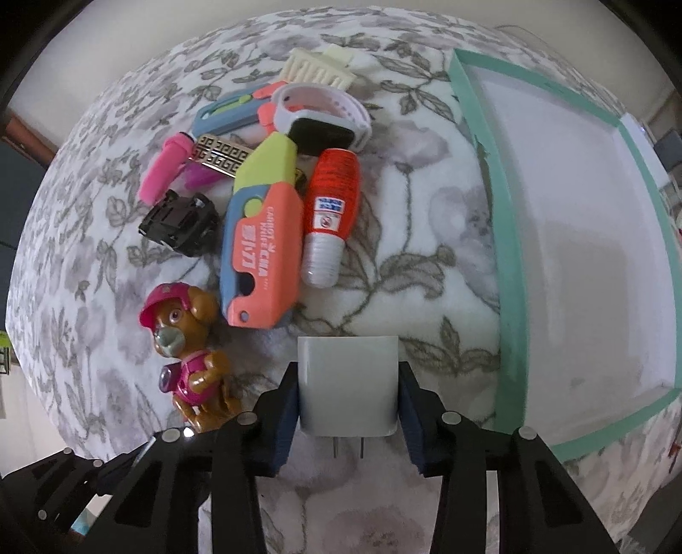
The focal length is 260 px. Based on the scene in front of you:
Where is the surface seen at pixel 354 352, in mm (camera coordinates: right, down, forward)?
(3, 19, 97)

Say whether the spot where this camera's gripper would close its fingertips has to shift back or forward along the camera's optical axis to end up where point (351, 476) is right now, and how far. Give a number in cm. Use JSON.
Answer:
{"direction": "back", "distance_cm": 2.0}

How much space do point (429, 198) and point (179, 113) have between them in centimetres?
24.4

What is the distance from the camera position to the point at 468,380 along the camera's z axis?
115 mm

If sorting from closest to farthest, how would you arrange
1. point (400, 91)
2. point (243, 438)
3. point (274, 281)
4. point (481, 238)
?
1. point (243, 438)
2. point (274, 281)
3. point (481, 238)
4. point (400, 91)

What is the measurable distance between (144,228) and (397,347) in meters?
0.154

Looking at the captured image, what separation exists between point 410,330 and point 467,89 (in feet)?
0.652

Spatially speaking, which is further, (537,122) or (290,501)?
(537,122)

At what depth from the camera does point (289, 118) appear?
4.33 inches

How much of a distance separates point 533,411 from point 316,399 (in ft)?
0.379

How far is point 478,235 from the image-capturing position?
0.127 meters

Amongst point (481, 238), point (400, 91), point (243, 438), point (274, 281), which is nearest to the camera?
point (243, 438)

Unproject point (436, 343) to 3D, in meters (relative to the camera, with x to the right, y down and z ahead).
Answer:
(0.043, 0.021, 0.119)

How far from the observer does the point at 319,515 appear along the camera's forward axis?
105 millimetres

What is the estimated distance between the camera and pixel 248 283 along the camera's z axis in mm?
105

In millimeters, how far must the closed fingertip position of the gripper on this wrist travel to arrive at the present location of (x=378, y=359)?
37

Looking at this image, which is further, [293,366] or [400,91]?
[400,91]

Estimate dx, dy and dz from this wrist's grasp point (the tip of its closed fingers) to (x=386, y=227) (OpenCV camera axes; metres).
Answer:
(0.020, -0.074, 0.001)

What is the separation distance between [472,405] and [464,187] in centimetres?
12.0

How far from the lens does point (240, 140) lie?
14.9 centimetres

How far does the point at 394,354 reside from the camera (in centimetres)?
9.8

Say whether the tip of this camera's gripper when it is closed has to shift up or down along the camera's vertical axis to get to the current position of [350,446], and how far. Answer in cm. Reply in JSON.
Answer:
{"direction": "down", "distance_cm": 3.4}

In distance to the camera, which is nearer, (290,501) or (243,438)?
(243,438)

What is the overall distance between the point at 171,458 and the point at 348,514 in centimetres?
10.0

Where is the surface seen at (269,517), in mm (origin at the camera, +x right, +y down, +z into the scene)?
(-43, 123, 106)

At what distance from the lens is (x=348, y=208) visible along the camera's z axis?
0.375 ft

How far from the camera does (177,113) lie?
0.548 ft
